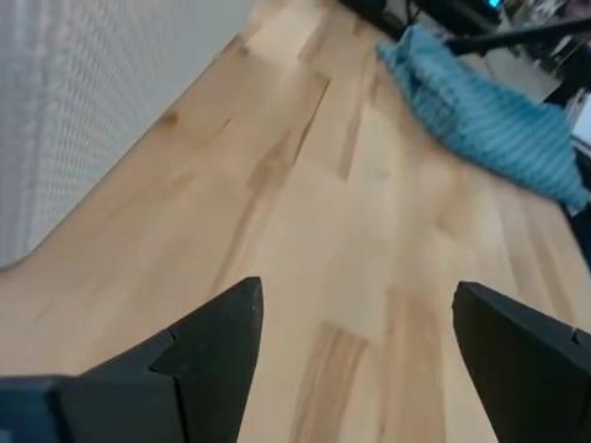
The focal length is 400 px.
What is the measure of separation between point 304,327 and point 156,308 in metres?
0.068

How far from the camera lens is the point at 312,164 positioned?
10.68 inches

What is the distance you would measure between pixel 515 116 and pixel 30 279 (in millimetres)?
499

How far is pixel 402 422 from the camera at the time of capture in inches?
7.32

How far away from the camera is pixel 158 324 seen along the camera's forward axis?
0.163 meters

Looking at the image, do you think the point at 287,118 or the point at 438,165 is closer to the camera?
the point at 287,118

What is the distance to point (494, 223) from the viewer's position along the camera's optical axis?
1.126 feet

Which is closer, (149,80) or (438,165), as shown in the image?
(149,80)

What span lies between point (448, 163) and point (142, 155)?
0.277 metres

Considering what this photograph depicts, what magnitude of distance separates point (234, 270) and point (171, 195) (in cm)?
5.0

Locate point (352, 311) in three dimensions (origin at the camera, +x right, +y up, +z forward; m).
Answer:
(0.031, -0.049, 0.212)

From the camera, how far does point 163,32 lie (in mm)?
164

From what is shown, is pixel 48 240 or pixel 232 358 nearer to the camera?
pixel 232 358

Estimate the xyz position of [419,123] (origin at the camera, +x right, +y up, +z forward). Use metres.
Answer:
(0.124, 0.098, 0.391)

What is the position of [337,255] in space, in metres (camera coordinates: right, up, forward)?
(0.025, -0.020, 0.232)

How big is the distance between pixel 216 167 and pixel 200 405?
17.5cm

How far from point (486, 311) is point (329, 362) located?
0.116m

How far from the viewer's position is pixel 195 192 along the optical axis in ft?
0.695

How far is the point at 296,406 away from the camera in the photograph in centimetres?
16.8

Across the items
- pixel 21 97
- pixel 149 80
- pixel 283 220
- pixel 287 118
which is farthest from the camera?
pixel 287 118

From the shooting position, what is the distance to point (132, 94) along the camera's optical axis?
0.555 ft

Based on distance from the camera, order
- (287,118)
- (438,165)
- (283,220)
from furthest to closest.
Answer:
(438,165)
(287,118)
(283,220)

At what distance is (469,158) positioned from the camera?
0.391m
